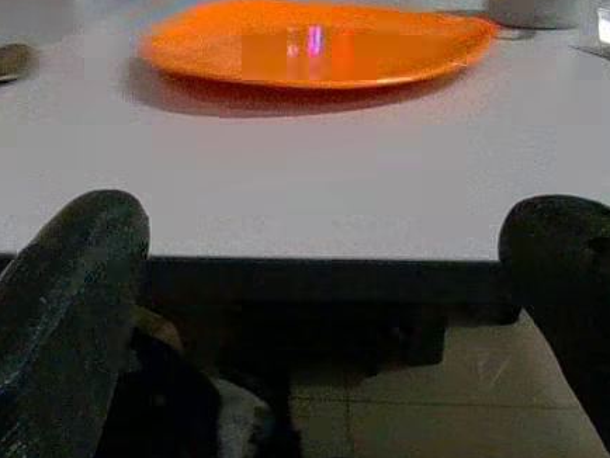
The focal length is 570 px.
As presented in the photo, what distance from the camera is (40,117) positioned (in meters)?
0.276

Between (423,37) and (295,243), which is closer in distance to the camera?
(295,243)

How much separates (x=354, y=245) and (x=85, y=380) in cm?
12.1

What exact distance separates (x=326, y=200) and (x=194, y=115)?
10.0cm

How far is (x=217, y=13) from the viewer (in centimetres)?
41.8

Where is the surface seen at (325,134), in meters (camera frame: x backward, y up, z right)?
(-0.257, 0.043, 0.009)

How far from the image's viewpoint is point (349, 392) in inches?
41.68

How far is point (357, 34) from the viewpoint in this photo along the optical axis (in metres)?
0.398

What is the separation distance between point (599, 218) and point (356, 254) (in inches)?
3.94

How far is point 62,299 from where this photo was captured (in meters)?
0.065

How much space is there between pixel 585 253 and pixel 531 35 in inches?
14.97

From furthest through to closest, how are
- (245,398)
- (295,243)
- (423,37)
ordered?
(245,398), (423,37), (295,243)

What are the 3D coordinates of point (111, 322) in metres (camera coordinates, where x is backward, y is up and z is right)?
(-0.081, -0.013, -0.027)

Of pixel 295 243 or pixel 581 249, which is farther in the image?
pixel 295 243

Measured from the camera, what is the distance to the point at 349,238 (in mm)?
187

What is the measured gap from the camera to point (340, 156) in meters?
0.239

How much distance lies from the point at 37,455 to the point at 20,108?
0.877 ft

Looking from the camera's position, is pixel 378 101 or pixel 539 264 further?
pixel 378 101

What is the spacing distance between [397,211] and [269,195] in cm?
4.7

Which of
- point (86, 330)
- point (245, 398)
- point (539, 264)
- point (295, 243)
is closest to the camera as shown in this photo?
point (86, 330)

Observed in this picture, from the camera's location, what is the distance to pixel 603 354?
0.078 meters

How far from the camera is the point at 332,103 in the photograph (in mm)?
285

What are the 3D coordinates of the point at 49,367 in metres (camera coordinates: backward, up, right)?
(-0.062, -0.015, -0.028)
